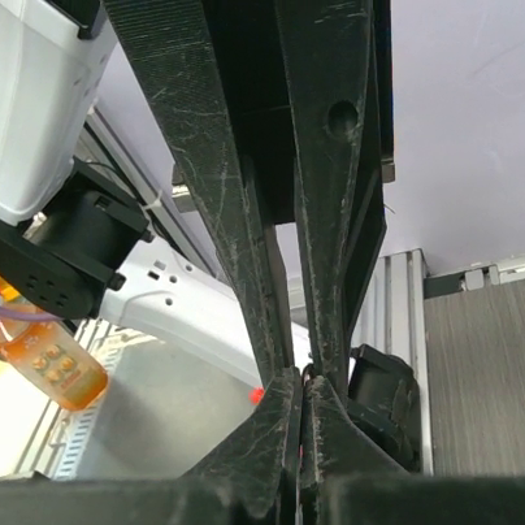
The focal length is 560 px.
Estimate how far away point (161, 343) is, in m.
0.835
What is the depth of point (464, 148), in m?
0.634
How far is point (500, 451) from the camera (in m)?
0.522
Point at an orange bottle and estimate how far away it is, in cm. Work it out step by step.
Pixel: (39, 350)
Endpoints: (7, 318), (96, 399)
Span in the image = √((96 - 7)² + (399 - 318)²) = 120 px
True span ≈ 16.3 cm
Depth = focal length · true span / span in the image = 560 · 16.3 / 120 = 76.1 cm
